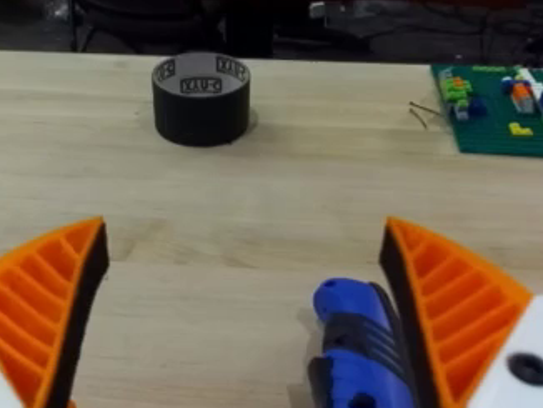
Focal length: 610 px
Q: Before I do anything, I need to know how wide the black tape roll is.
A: 7.8 centimeters
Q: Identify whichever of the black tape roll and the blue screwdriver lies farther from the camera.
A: The black tape roll
